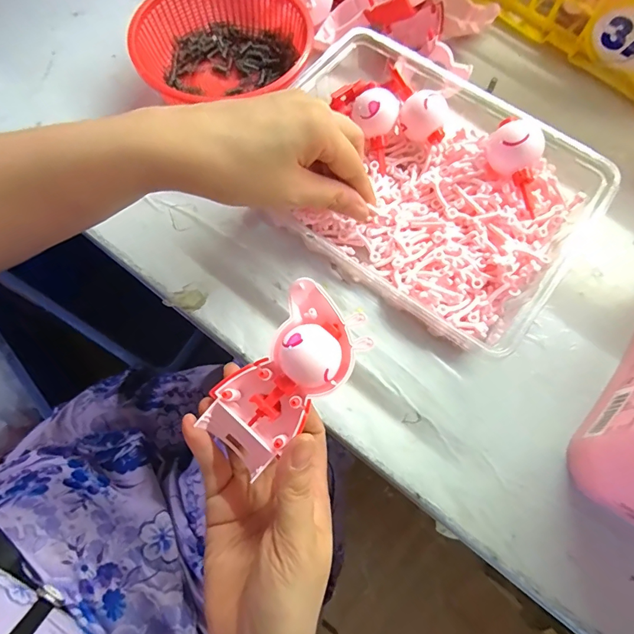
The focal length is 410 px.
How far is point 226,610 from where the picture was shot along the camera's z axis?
0.214 m

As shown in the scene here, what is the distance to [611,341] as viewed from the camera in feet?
0.933

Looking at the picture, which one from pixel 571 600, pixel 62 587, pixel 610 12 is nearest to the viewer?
pixel 571 600

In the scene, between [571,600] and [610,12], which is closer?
[571,600]

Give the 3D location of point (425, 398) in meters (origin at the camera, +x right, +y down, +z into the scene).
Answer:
(0.071, 0.053, 0.269)

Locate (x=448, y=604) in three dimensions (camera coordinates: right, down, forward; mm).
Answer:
(269, 590, 844)

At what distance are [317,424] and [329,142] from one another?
0.540 ft

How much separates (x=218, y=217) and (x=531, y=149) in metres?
0.221

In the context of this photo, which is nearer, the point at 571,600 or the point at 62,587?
the point at 571,600

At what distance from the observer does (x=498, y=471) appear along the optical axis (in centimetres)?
25.3

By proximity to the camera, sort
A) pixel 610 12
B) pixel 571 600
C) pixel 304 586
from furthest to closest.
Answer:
1. pixel 610 12
2. pixel 571 600
3. pixel 304 586

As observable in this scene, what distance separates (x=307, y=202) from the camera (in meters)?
0.249

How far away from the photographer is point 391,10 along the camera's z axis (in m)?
0.328

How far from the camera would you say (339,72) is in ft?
1.164

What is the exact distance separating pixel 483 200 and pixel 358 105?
0.376 ft

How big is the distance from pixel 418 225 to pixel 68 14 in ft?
1.239

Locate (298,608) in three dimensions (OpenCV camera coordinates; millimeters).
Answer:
(-9, 144, 203)

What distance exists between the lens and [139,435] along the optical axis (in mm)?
427

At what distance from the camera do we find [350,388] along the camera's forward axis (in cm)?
26.9

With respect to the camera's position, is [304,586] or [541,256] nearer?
[304,586]

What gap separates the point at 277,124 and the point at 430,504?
0.233m

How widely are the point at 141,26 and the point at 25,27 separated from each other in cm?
14.7

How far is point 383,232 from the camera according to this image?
29.9 centimetres
